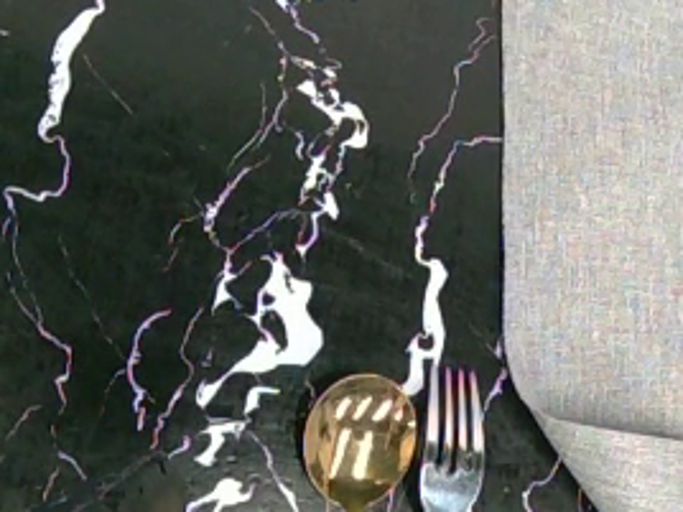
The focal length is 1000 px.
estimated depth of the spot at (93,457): 329 mm
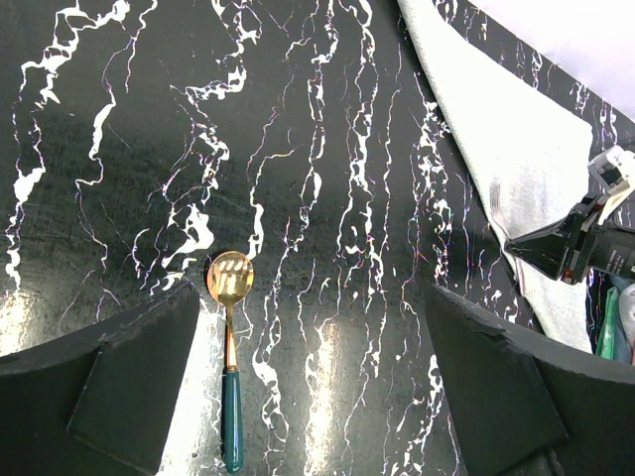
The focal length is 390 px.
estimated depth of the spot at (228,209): 348 mm
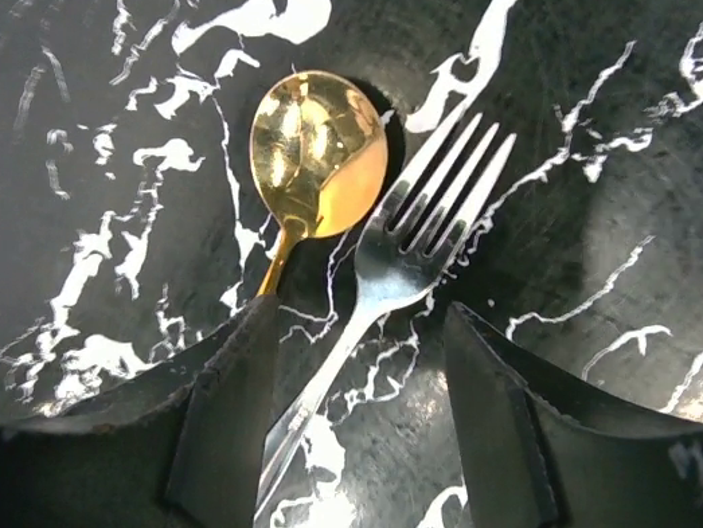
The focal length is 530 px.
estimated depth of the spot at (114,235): 176 mm
